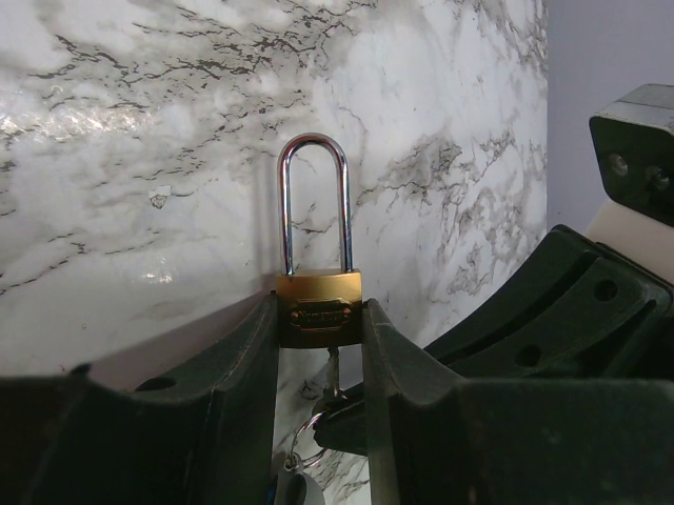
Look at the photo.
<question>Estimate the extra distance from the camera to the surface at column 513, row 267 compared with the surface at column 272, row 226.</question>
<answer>The distance from the camera to the surface at column 513, row 267 exceeds that to the surface at column 272, row 226 by 0.278 m.</answer>
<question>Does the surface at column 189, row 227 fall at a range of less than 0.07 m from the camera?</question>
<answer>no</answer>
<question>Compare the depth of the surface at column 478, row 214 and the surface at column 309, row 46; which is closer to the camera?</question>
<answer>From the camera's viewpoint, the closer of the surface at column 478, row 214 and the surface at column 309, row 46 is the surface at column 309, row 46.</answer>
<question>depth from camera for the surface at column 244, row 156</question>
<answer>In camera coordinates, the surface at column 244, row 156 has a depth of 0.140 m.</answer>
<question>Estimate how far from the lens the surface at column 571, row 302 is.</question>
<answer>The surface at column 571, row 302 has a depth from the camera of 0.142 m.</answer>
